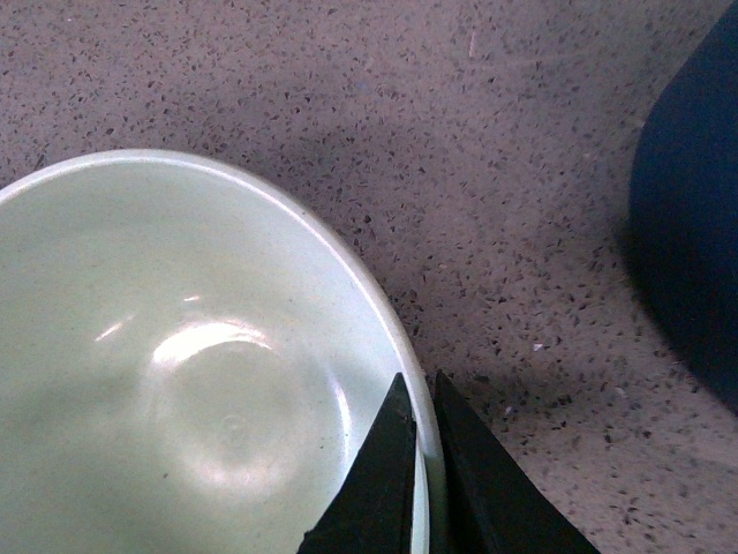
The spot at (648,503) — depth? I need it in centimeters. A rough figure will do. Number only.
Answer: 12
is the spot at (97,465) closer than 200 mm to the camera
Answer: Yes.
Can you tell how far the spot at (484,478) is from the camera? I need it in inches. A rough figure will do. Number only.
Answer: 3
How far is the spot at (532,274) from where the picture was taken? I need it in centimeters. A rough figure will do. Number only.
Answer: 14
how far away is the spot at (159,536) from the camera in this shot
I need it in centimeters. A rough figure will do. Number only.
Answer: 13
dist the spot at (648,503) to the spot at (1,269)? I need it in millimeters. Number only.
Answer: 168
